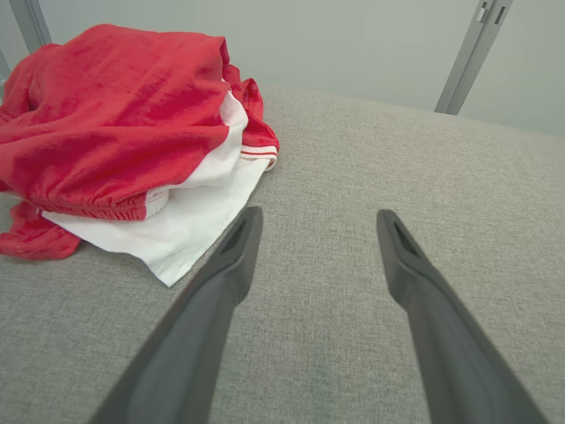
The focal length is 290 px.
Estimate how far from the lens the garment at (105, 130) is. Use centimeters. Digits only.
15.8

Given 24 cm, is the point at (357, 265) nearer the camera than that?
yep

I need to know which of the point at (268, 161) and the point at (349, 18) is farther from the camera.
point at (349, 18)

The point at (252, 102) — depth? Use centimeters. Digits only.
32.8

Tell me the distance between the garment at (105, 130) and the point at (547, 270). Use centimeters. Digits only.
30.4

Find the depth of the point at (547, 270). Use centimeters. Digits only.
18.9

